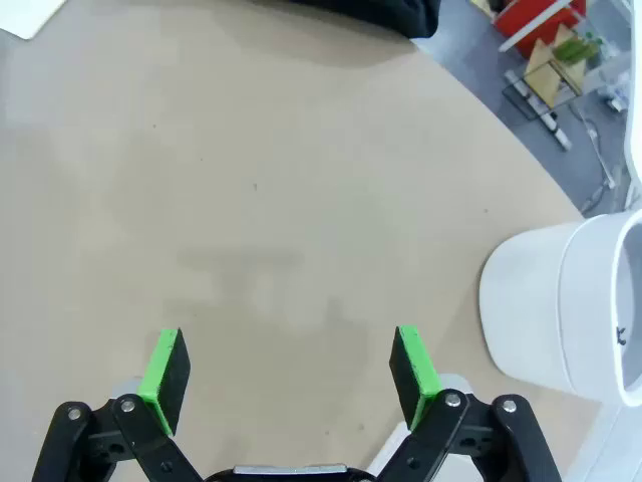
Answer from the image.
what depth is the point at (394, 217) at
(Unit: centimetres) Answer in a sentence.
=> It's roughly 27.3cm from the lens.
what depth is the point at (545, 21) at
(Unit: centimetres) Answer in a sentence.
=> It's roughly 122.9cm from the lens.
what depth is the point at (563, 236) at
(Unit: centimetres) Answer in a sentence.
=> It's roughly 22.1cm from the lens.
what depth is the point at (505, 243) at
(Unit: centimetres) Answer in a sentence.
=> It's roughly 28.7cm from the lens.
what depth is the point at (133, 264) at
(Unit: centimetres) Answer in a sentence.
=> It's roughly 22.5cm from the lens.
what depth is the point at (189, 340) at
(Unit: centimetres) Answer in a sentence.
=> It's roughly 23.0cm from the lens.
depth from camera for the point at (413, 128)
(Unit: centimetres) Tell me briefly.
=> Around 28.6cm.
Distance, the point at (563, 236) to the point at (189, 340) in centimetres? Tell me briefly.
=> 27.1cm or so.
